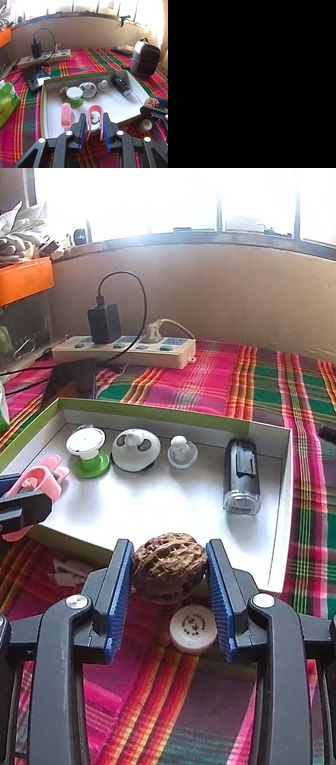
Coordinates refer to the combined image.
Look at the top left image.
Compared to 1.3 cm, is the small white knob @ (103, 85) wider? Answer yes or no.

Yes

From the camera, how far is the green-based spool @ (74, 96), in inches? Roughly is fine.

7 in, roughly.

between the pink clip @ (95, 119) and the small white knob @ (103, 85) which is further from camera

The farther one is the small white knob.

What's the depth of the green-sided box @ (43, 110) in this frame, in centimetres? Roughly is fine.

16 cm or so.

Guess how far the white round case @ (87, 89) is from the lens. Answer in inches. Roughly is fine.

It's about 8 in away.

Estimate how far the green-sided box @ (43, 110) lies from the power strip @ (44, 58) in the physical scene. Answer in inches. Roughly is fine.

It comes to 10 in.

